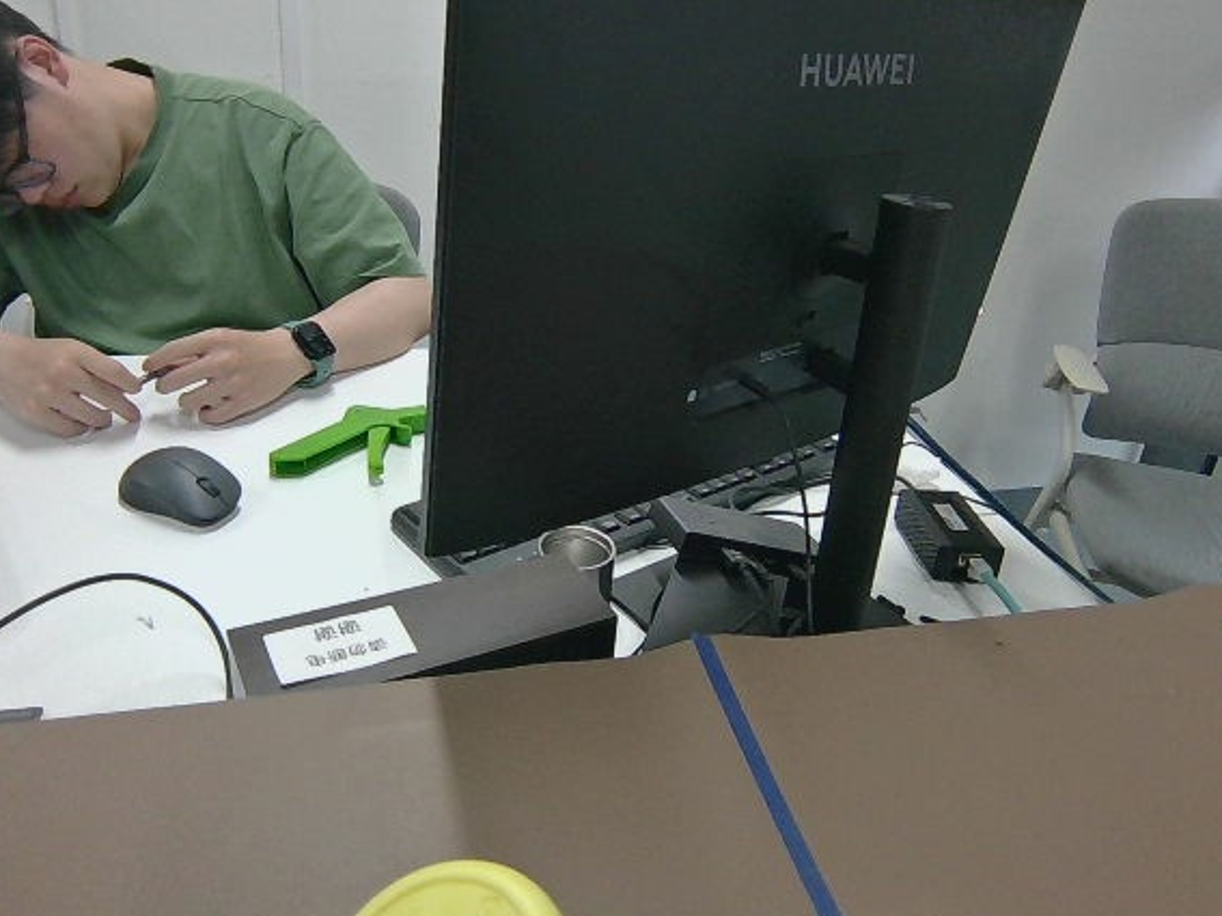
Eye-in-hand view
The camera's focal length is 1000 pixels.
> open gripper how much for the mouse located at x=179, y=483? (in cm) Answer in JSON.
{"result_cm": 6.5}
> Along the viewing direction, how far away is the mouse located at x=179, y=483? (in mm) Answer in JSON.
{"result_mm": 813}
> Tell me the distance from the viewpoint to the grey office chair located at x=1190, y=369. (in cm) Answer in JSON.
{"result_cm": 169.8}
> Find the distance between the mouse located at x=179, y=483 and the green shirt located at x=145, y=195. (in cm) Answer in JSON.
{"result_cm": 49.1}
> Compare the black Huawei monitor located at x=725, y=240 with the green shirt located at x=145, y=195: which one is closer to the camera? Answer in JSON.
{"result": "black Huawei monitor"}
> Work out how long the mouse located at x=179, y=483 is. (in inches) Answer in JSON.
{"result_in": 3.7}
